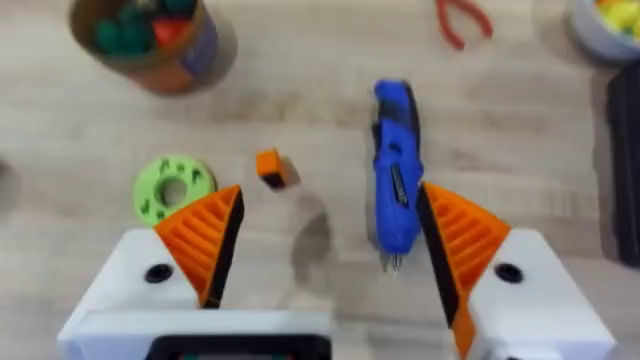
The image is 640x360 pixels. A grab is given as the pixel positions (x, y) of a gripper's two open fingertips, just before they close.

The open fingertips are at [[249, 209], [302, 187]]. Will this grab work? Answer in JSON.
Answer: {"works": false, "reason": "slips"}

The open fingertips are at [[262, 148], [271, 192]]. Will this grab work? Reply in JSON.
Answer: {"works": true}

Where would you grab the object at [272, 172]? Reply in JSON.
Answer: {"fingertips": [[251, 172], [291, 164]]}

